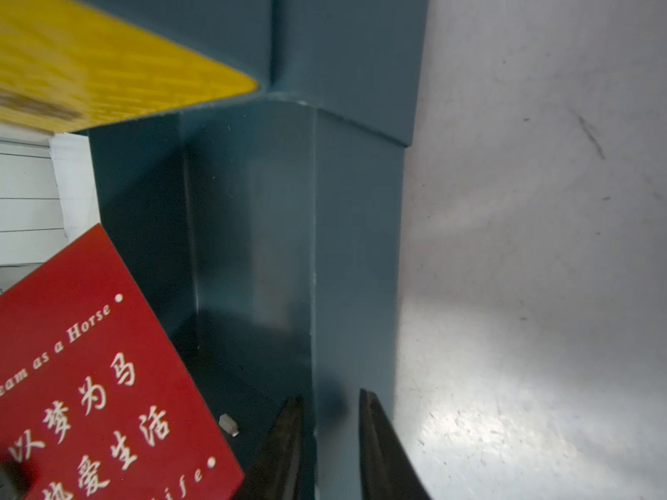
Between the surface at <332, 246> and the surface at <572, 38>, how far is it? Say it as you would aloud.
ten centimetres
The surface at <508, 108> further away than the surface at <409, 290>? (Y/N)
N
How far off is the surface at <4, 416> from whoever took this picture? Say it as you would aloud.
twelve centimetres
